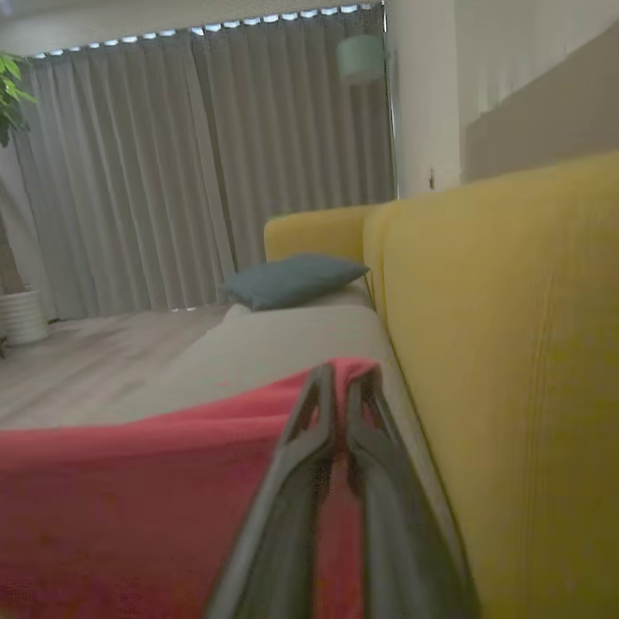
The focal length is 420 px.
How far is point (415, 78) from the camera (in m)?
2.163
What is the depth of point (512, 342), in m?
0.328
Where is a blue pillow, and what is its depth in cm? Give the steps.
Position in the image: (288, 282)
Opposite edges: (232, 298), (355, 262)
Span in pixels = √((355 - 232)² + (298 - 262)²) = 128 px
Actual span ≈ 47.9 cm
Distance = focal length · actual span / span in pixels = 420 · 47.9 / 128 = 157.2 cm
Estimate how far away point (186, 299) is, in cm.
366.7
